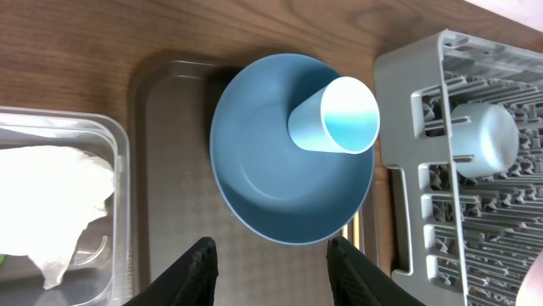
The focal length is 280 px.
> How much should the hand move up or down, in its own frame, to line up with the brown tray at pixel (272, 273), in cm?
19.2 down
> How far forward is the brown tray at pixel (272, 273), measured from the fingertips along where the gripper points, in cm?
15.4
